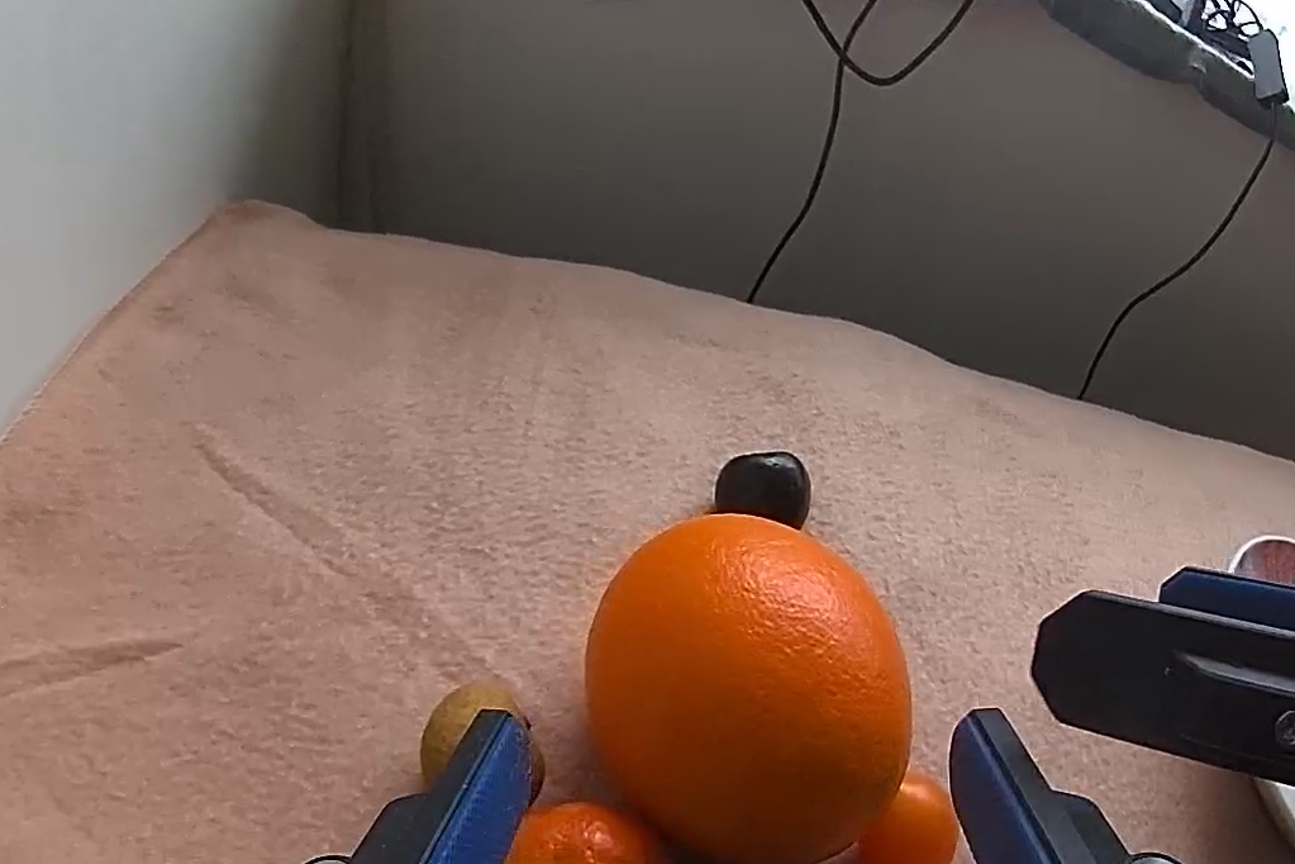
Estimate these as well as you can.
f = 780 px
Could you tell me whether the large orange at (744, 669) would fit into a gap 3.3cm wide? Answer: Nope.
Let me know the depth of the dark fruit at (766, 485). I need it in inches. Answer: 8.5in.
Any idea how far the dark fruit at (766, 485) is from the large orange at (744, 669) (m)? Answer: 0.094m.
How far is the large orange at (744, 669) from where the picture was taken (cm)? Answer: 12.9cm.
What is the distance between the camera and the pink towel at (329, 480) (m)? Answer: 0.191m.
